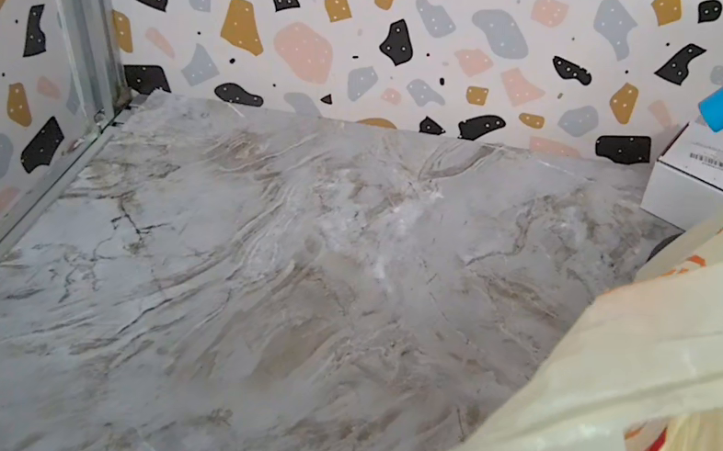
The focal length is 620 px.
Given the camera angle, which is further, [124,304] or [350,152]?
[350,152]

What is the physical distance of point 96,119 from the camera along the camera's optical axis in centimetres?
65.5

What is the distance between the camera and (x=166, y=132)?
1.945ft

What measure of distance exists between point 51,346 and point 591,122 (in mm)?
486

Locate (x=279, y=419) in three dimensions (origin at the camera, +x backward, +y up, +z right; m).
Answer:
(-0.385, -0.104, -0.045)

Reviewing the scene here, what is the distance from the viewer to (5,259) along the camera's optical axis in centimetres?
47.3

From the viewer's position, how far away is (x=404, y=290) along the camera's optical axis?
0.457 meters

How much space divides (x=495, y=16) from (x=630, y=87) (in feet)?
0.492

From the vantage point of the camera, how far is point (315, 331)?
43.1cm

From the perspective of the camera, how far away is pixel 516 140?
0.621 meters

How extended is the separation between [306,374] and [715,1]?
45.2 centimetres

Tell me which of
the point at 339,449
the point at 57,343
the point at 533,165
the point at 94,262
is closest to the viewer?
the point at 339,449

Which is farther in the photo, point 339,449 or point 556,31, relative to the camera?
point 556,31

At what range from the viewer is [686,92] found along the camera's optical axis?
55.5 cm

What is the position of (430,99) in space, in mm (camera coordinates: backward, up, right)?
(-612, 120, 72)

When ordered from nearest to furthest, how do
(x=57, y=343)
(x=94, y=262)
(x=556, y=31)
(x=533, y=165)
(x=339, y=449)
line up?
1. (x=339, y=449)
2. (x=57, y=343)
3. (x=94, y=262)
4. (x=556, y=31)
5. (x=533, y=165)

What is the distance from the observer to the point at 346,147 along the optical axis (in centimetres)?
58.6

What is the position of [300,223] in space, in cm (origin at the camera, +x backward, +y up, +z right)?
(-50.7, 0.3, -4.5)

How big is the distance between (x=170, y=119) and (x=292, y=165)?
134 millimetres

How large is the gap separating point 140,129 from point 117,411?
0.934 ft

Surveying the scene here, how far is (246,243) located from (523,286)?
21.4cm

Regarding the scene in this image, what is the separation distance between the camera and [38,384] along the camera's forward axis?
1.312 ft

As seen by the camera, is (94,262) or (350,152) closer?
(94,262)
